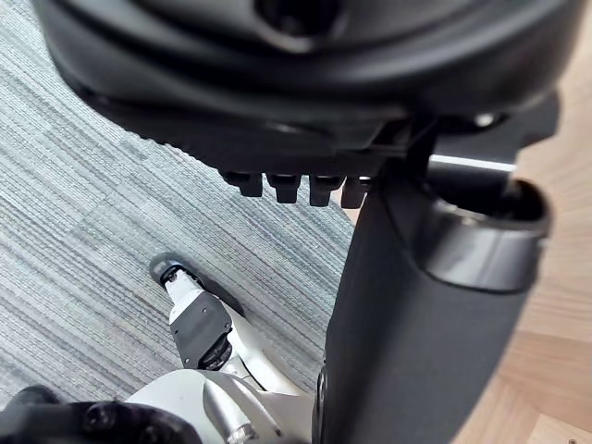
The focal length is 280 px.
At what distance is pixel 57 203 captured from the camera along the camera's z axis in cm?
45.5

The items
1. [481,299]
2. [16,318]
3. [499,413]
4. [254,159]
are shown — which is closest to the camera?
[481,299]

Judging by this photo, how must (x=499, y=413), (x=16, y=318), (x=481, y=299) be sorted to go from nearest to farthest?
(x=481, y=299), (x=16, y=318), (x=499, y=413)

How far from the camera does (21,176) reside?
0.443 metres

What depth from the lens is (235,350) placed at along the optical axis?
29.8cm

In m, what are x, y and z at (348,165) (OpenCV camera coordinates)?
(0.010, -0.017, 0.067)

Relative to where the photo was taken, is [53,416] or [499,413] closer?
[53,416]

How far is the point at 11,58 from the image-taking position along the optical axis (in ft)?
1.465

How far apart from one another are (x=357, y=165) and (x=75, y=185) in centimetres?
57.2

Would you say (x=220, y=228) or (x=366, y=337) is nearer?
(x=366, y=337)

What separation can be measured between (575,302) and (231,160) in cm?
33.5

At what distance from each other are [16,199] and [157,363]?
0.352 metres

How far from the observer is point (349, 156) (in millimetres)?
62

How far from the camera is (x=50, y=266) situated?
0.447 meters

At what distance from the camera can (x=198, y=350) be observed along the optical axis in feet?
1.030

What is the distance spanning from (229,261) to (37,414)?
0.460 meters

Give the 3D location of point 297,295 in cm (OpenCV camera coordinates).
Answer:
(-2.2, 11.8, 54.4)

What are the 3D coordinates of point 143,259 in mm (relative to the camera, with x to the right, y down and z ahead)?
(-288, 41, 484)

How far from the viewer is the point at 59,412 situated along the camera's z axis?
0.070m

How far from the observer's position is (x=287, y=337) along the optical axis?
532 millimetres

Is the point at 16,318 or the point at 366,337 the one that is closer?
the point at 366,337

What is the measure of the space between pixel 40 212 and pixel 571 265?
69.9 cm

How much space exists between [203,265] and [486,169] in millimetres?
516
